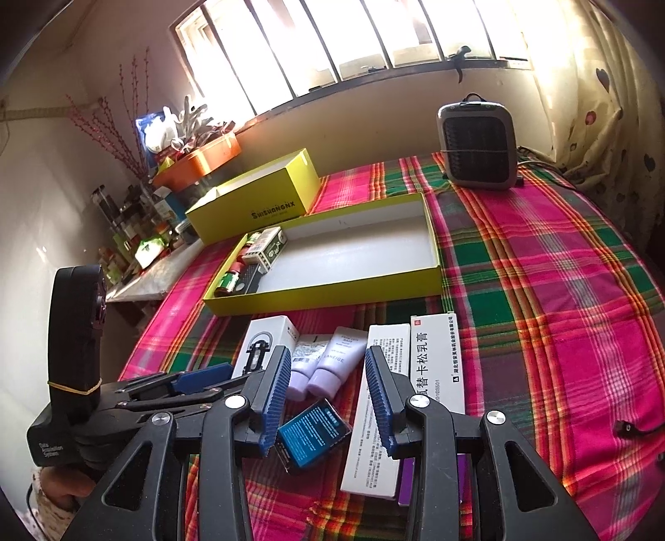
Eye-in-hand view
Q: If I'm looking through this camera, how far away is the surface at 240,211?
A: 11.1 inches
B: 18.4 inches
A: B
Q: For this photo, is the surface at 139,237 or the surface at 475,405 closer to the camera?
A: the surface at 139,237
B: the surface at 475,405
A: B
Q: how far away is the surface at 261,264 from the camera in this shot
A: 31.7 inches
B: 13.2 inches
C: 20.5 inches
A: B
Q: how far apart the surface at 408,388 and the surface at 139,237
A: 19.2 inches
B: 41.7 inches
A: B
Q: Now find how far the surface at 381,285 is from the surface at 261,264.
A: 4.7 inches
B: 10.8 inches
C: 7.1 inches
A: C
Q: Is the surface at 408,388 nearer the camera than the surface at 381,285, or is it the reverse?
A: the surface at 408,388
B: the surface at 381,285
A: A
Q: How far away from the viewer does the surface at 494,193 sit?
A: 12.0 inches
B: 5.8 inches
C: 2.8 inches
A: A
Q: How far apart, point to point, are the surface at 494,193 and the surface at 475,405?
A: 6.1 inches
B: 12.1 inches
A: B
